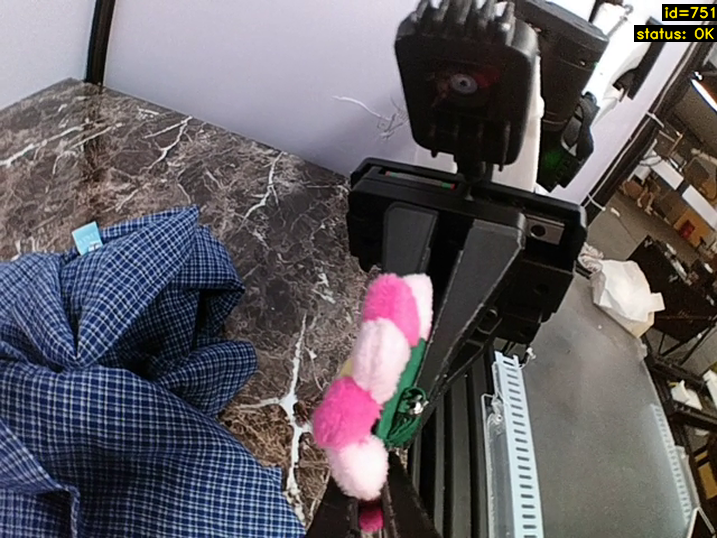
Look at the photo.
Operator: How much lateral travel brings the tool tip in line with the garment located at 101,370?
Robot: Maybe 13.5 centimeters to the left.
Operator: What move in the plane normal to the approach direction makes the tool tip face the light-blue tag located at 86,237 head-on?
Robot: Roughly 18.9 centimeters to the left and 1.5 centimeters up.
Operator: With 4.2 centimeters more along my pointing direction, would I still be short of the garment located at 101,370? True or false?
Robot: True.
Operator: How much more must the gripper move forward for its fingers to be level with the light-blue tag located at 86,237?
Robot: That'd be 14.9 centimeters.
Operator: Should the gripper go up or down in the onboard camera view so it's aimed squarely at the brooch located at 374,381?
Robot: Up, in the camera frame.
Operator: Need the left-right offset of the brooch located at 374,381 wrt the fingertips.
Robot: For the brooch located at 374,381: 0.2 centimeters to the right.
